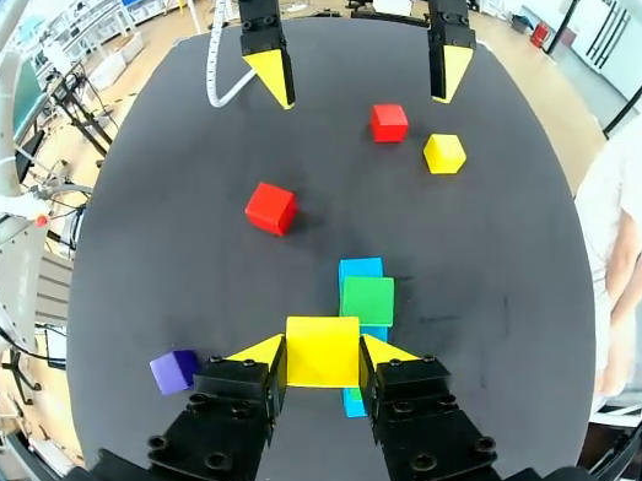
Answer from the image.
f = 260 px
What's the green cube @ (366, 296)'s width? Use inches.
1.2 inches.
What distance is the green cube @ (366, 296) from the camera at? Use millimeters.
149 millimeters.
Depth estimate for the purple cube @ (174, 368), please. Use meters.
0.153 meters.
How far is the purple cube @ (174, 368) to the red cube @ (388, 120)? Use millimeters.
289 millimeters.
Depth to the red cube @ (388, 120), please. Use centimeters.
23.3 centimeters.
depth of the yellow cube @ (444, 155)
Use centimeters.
22.2 centimeters.
